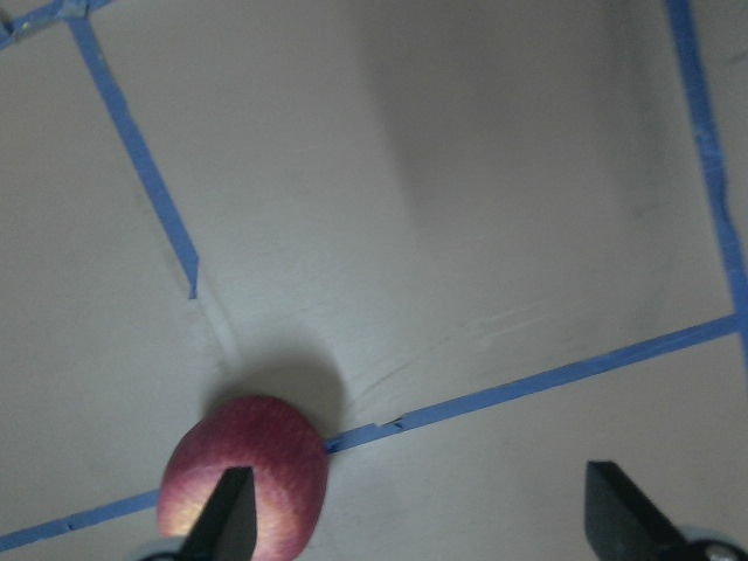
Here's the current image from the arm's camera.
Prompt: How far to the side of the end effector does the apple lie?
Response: left: 6.6 centimeters

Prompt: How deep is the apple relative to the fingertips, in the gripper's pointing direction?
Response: 8.0 centimeters

